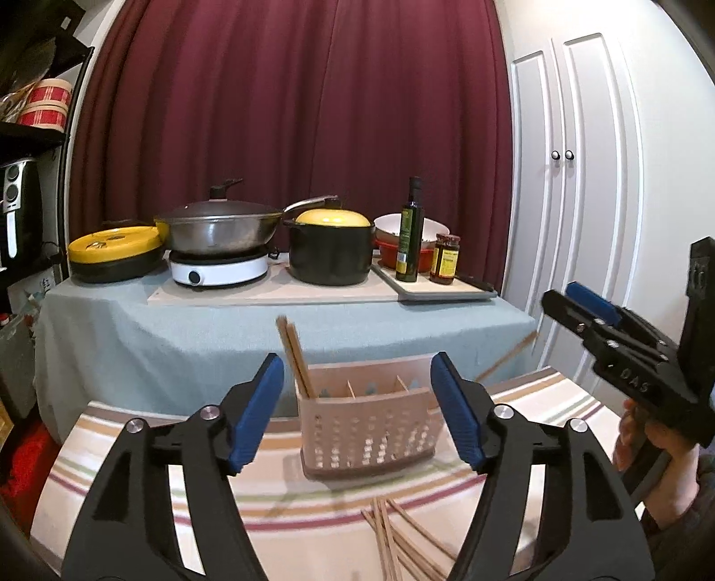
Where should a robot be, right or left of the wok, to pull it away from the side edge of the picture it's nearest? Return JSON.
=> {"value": "right"}
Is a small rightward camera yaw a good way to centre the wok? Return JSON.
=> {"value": "no"}
